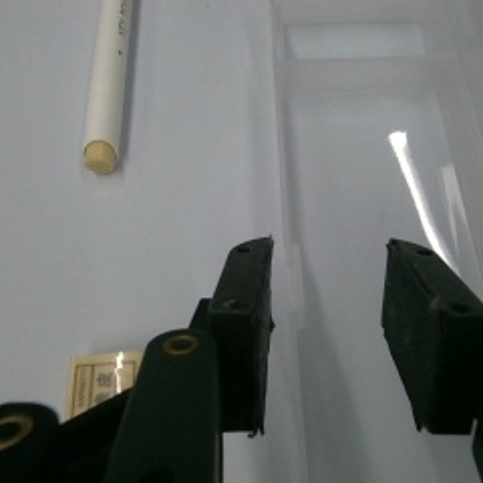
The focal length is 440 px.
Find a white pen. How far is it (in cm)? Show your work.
Location: (103, 121)
Endpoints: (90, 85), (124, 88)
Apparent size = √((124 - 90)² + (88 - 85)²) = 34 px
True size ≈ 1.3 cm
Distance from the camera = focal length × true size / apparent size = 440 × 1.3 / 34 = 16.8 cm
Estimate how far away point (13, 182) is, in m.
0.166
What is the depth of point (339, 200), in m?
0.164
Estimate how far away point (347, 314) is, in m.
0.147
